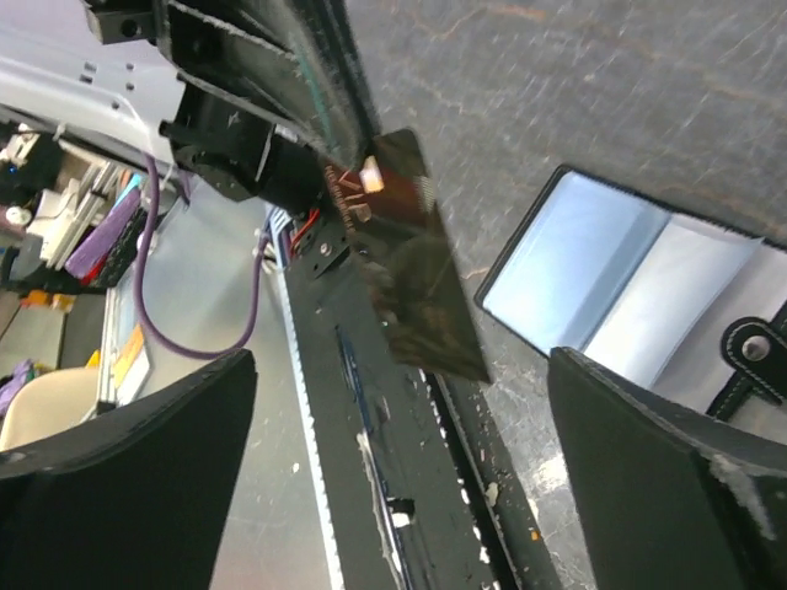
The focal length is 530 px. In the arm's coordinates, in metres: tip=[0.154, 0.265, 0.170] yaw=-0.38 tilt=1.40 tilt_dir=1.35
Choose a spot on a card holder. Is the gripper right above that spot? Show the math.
Card holder: pixel (631, 282)
Where the gripper would land: (624, 439)
Offset right in the image ≈ 0.021 m
Offset up in the image ≈ 0.075 m
Image right, in the arm's axes = (cos(yaw), sin(yaw)) = (cos(-0.38), sin(-0.38)) = (0.929, -0.371)
Image up, in the arm's axes = (-sin(yaw), cos(yaw)) = (0.371, 0.929)
Move = offset right × image right + offset up × image up = 0.021 × (0.929, -0.371) + 0.075 × (0.371, 0.929) = (0.047, 0.062) m
Goal = tip + move = (0.154, 0.265) + (0.047, 0.062) = (0.201, 0.327) m
Distance to move = √(0.047² + 0.062²) = 0.078 m
Lined up (within 0.02 m)? 0.078 ≥ 0.02, so no
